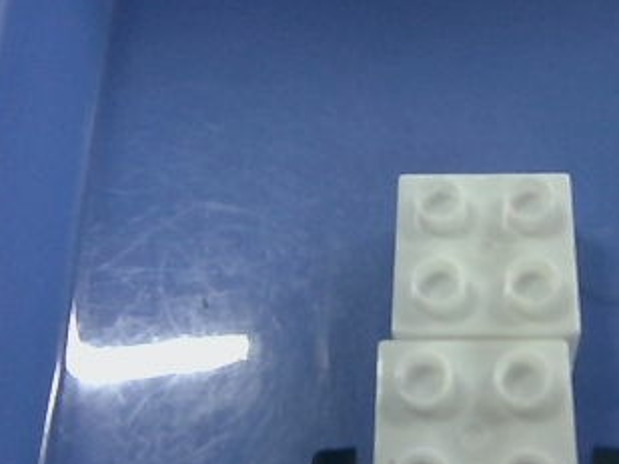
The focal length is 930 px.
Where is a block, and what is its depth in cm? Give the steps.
Position in the image: (473, 415)
Edges: (375, 449), (575, 449)
Span in the image = 575 − 375 = 200 px
Real span ≈ 3.1 cm
Distance = focal length × real span ÷ span in the image = 930 × 3.1 ÷ 200 = 14.4 cm
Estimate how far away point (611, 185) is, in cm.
19.4
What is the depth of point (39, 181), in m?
0.194
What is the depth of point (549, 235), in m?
0.167
